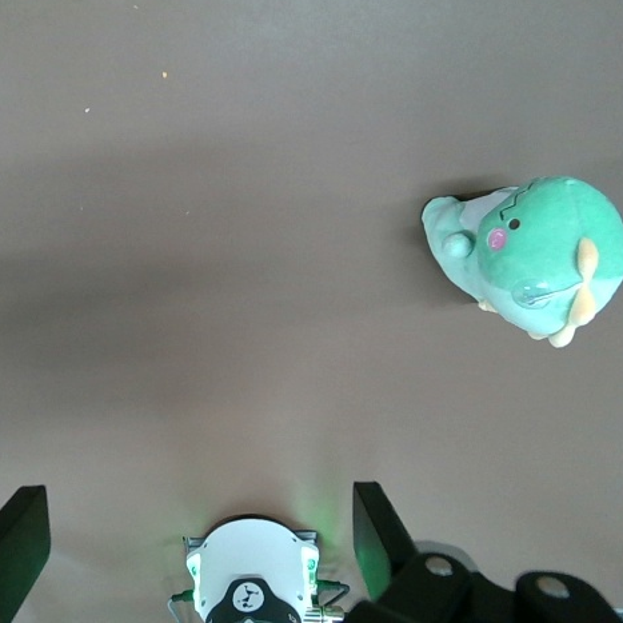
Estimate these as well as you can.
Relative to the camera, the plush dinosaur at (535, 250) sits at a depth of 37.4 centimetres.
From the hand's current position, the plush dinosaur at (535, 250) is to the right.
